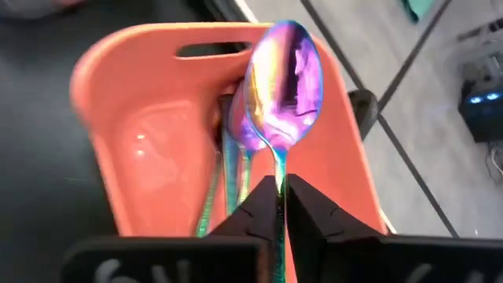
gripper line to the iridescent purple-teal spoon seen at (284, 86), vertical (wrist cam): up by 4.2 centimeters
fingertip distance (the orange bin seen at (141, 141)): 10.8 centimeters
